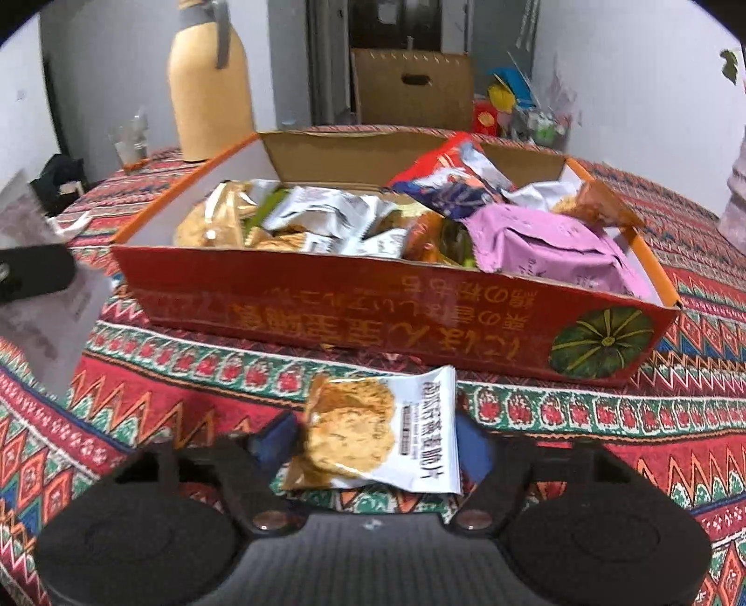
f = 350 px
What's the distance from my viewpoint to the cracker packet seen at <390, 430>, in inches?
~5.3 in
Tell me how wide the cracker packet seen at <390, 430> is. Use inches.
~2.3 in
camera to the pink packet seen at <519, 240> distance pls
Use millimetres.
~136 mm
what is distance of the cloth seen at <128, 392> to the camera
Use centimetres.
~17.4 cm
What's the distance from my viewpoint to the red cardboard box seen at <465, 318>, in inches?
~6.1 in
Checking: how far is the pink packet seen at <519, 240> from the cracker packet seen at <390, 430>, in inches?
~3.8 in
